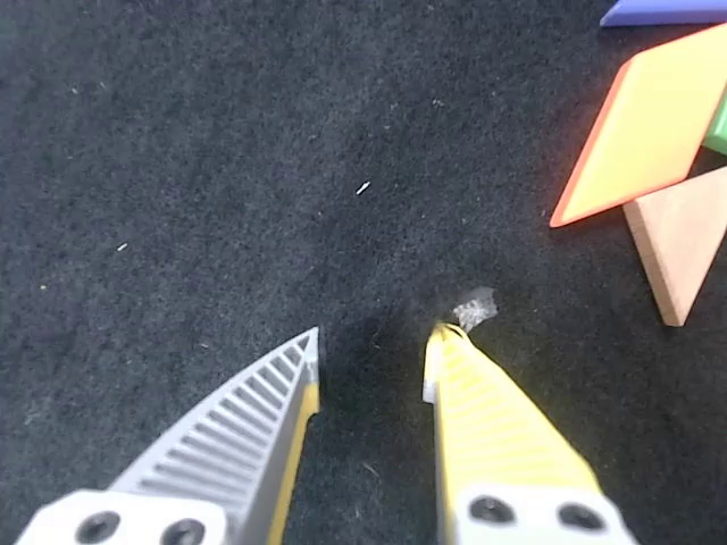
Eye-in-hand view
Operator: What's the depth to the point at [331, 466]? Give it in centimetres. No need to be exact. Just the number.
Robot: 14
Operator: How far is the point at [323, 419] from me, looking through this camera? Give it in centimetres. No need to be exact. Just the number.
Robot: 14
Operator: Is the point at [345, 248] set back farther from the camera than the point at [91, 509]?
Robot: yes
Operator: How distant is the point at [446, 309] from the point at [690, 439]? Give it in centimetres. No need to be exact. Just the number.
Robot: 7
